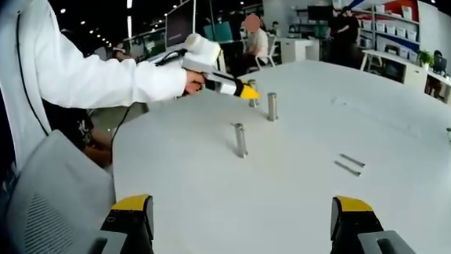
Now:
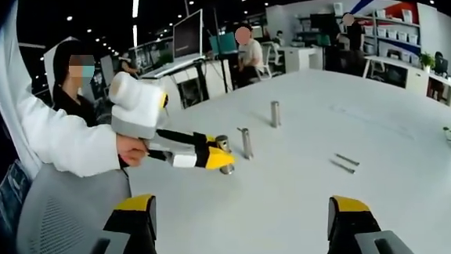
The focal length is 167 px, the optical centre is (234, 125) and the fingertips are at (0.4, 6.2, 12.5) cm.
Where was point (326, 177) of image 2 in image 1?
[328, 177]
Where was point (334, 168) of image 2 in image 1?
[338, 168]
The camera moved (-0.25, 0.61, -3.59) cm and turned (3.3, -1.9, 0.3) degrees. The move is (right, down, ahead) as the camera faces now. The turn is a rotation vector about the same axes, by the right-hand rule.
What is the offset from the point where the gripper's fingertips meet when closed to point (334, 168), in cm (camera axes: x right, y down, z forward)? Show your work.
In image 1: (338, 168)
Lens distortion: significant, but it mostly cancels in the depth
Corrected for the turn = (338, 168) rotated by (-3.3, 1.9, -0.3) degrees = (348, 179)
Disparity in x = 348 - 334 = 14 px
Pixels from centre = 348 - 234 = 114 px
Depth = (focal length * move right - pixels from centre * move ahead) / disparity = (167 * (-0.25) - 114 * (-3.59)) / 14 = (-41.75 - (-409.26)) / 14 = 367.51 / 14 = 26.3 cm
Right of the camera: about 18.8 cm
Down from the camera: about 8.0 cm
From the fingertips = (right, down, depth) - fingertips = (18.8, 8.0, 26.3) - (0.4, 6.2, 12.5) = (18.4, 1.8, 13.8) cm
Between the fingers? no
